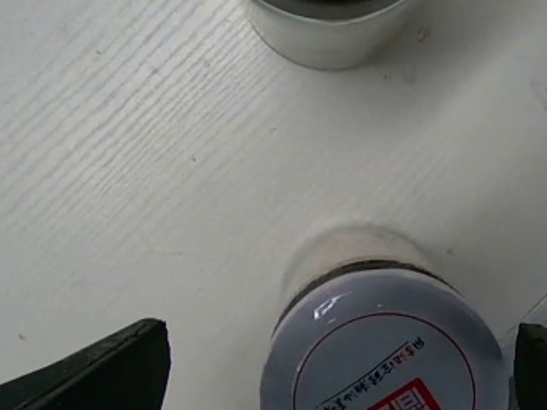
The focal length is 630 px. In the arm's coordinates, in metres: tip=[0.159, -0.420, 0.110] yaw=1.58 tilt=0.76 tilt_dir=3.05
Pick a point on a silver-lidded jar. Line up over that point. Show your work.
Silver-lidded jar: at (385, 377)
Spot straight below the gripper: (338, 335)
Offset right in the image ~ 0.010 m
Offset up in the image ~ -0.009 m
Image right, in the arm's axes = (cos(yaw), sin(yaw)) = (cos(1.58), sin(1.58)) = (-0.009, 1.000)
Image up, in the arm's axes = (-sin(yaw), cos(yaw)) = (-1.000, -0.009)
Move = offset right * image right + offset up * image up = 0.010 * (-0.009, 1.000) + (-0.009) * (-1.000, -0.009) = (0.009, 0.010) m
Goal = tip + move = (0.159, -0.420) + (0.009, 0.010) = (0.168, -0.410) m
Distance to move = sqrt(0.009**2 + 0.010**2) = 0.013 m
Lined up before the move (within 0.02 m)? 0.013 < 0.02, so yes
